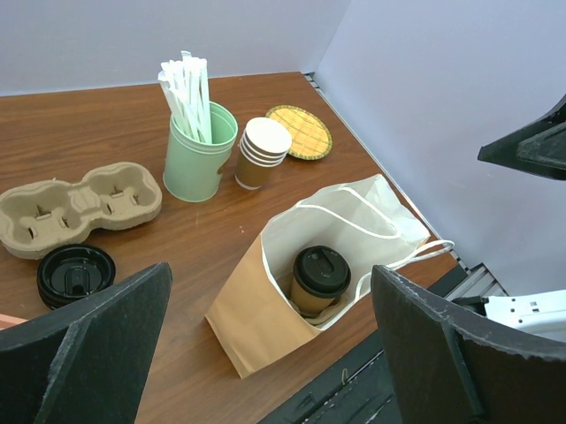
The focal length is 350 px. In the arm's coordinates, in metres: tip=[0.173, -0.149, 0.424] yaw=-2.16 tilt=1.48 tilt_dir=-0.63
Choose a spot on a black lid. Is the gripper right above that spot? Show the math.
Black lid: at (73, 271)
Where the gripper would land: (174, 402)
Error right in the picture ≈ -0.162 m
Error up in the picture ≈ 0.144 m
Picture right, in the arm's axes = (cos(yaw), sin(yaw)) = (cos(-2.16), sin(-2.16)) = (-0.556, -0.831)
Picture up, in the arm's axes = (-sin(yaw), cos(yaw)) = (0.831, -0.556)
Move = error right × picture right + error up × picture up = -0.162 × (-0.556, -0.831) + 0.144 × (0.831, -0.556) = (0.210, 0.055) m
New position = tip + move = (0.173, -0.149) + (0.210, 0.055) = (0.383, -0.094) m
Distance to move = √(0.210² + 0.055²) = 0.217 m
Lined up (within 0.02 m)? 0.217 ≥ 0.02, so no
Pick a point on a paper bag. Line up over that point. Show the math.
Paper bag: at (358, 218)
Where the gripper would land: (174, 402)
Error right in the picture ≈ 0.206 m
Error up in the picture ≈ 0.227 m
Picture right, in the arm's axes = (cos(yaw), sin(yaw)) = (cos(-2.16), sin(-2.16)) = (-0.556, -0.831)
Picture up, in the arm's axes = (-sin(yaw), cos(yaw)) = (0.831, -0.556)
Move = error right × picture right + error up × picture up = 0.206 × (-0.556, -0.831) + 0.227 × (0.831, -0.556) = (0.074, -0.297) m
New position = tip + move = (0.173, -0.149) + (0.074, -0.297) = (0.247, -0.446) m
Distance to move = √(0.074² + (-0.297)²) = 0.306 m
Lined up before the move (within 0.02 m)? 0.306 ≥ 0.02, so no
